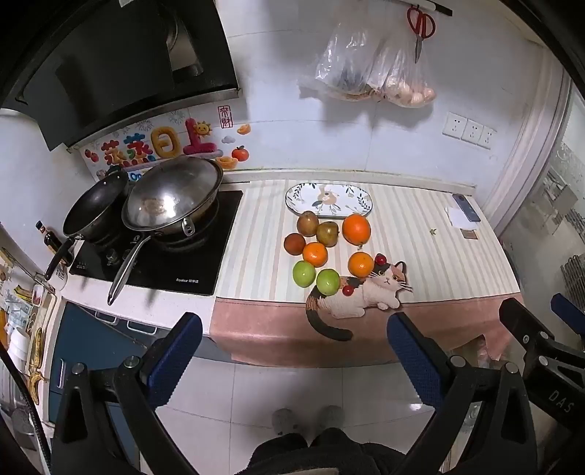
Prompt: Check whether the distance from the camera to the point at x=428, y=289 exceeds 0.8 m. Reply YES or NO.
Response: NO

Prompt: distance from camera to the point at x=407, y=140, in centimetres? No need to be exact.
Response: About 64 cm

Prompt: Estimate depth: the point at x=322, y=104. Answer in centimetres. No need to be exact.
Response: About 57 cm

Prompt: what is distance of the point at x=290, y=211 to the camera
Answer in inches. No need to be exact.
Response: About 27 in

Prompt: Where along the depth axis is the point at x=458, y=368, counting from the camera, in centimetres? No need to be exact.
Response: About 6 cm

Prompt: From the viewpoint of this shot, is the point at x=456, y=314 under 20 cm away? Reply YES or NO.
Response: NO

